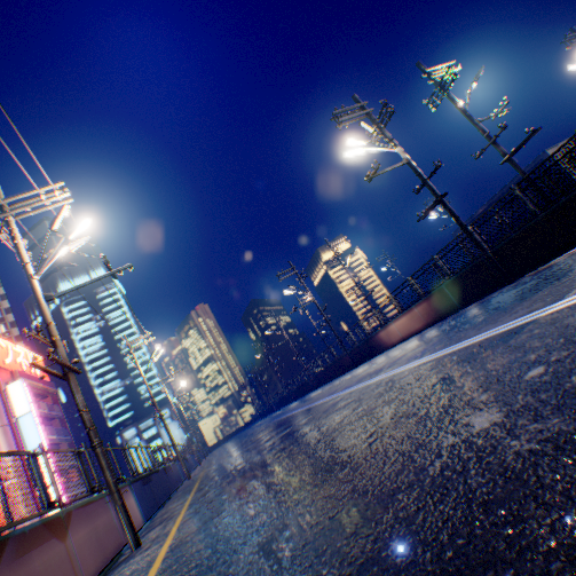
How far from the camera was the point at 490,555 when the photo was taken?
1.42 metres

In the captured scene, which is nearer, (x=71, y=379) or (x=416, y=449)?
(x=416, y=449)

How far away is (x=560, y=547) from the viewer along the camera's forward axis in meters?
1.26

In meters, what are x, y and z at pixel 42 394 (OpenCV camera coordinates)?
(-30.28, 13.02, 46.63)

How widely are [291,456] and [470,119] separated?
14.9 m

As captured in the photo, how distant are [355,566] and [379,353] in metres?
23.4

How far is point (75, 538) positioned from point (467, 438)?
737 cm

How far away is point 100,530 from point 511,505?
356 inches

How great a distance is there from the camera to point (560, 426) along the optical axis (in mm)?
1962

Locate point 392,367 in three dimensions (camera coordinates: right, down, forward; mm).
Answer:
(3058, 2274, 10852)

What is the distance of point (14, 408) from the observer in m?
35.6

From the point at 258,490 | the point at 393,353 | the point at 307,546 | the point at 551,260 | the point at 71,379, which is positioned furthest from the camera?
the point at 393,353

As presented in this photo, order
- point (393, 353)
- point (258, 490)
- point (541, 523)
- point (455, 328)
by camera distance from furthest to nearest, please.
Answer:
point (393, 353) → point (455, 328) → point (258, 490) → point (541, 523)

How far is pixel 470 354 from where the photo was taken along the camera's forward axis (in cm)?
534

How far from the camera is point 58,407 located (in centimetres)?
4755

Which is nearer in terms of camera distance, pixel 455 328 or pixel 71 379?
pixel 71 379

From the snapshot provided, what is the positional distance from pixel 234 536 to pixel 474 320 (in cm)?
759

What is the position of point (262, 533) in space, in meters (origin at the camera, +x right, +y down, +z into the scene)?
(-0.22, 2.19, 3.46)

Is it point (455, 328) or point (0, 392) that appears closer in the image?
point (455, 328)

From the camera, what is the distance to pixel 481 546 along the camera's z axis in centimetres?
150

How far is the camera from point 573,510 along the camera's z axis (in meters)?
1.38

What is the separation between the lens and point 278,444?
9785 millimetres

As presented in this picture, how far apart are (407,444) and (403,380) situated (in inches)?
151
